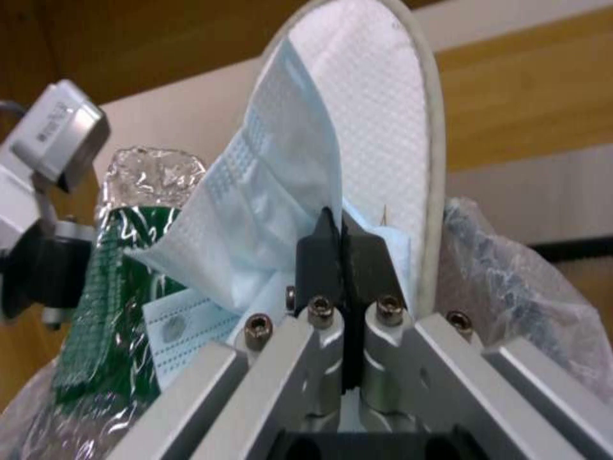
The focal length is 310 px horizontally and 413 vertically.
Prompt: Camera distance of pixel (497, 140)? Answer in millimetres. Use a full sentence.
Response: Pixel (497, 140) lies at roughly 304 mm from the camera.

